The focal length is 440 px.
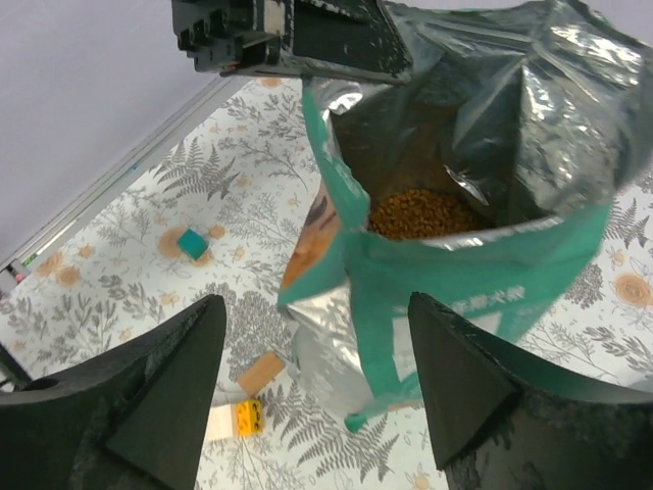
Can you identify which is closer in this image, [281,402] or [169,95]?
[281,402]

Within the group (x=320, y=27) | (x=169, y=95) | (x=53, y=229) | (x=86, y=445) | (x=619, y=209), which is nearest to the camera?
(x=86, y=445)

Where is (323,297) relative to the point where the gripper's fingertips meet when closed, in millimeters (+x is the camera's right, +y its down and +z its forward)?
(2, 9, 94)

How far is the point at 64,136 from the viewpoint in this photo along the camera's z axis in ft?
1.944

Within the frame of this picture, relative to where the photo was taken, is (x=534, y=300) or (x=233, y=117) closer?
(x=534, y=300)

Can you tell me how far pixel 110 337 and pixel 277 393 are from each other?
21.3 centimetres

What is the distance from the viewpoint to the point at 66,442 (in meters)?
0.057

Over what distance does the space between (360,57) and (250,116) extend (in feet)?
1.644

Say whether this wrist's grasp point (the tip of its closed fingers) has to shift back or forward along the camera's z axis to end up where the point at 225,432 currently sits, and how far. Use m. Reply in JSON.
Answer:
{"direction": "forward", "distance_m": 0.290}

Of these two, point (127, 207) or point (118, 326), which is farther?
point (127, 207)

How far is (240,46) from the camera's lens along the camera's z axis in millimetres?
153

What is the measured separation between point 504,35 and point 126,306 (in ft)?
1.625

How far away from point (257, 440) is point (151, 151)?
0.442 m

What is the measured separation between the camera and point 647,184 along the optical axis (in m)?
0.584

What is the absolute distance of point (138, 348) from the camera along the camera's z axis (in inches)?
3.76

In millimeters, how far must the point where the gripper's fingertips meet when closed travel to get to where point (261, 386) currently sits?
364

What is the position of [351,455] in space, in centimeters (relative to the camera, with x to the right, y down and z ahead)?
(2.6, 21.8, 45.3)

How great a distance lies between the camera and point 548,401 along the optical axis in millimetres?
61

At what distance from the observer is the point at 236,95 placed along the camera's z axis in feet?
2.241

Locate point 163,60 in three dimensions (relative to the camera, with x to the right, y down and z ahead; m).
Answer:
(-0.243, -0.274, 0.653)

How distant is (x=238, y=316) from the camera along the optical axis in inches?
20.63

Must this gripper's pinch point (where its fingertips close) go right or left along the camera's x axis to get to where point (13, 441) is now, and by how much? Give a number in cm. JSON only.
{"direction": "left", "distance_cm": 3.2}

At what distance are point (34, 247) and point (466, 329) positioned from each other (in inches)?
25.96

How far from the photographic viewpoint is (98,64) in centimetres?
57.5

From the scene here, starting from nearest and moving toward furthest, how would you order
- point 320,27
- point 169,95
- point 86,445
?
point 86,445 < point 320,27 < point 169,95

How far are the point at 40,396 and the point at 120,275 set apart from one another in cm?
53.7

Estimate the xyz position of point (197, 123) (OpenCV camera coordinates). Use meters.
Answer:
(-0.195, -0.184, 0.663)
